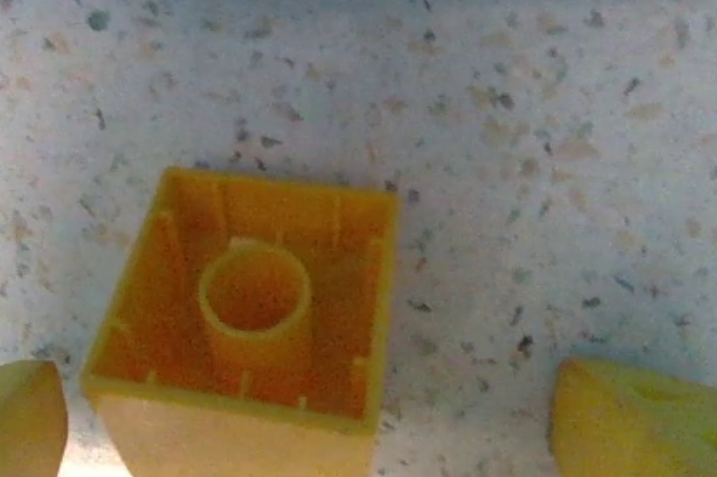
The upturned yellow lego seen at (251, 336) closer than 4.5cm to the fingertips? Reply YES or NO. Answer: YES
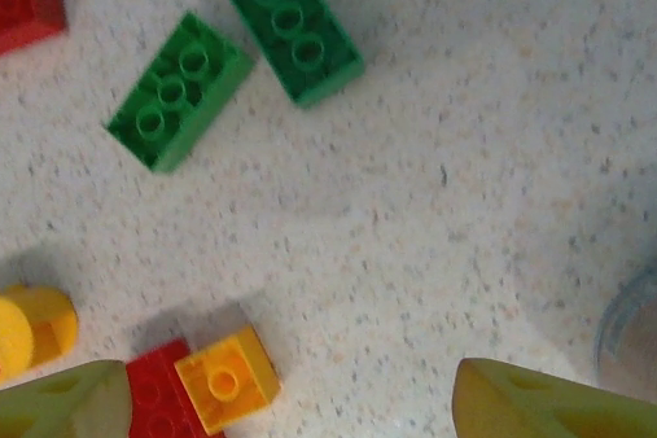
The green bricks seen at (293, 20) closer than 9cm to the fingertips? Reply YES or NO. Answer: NO
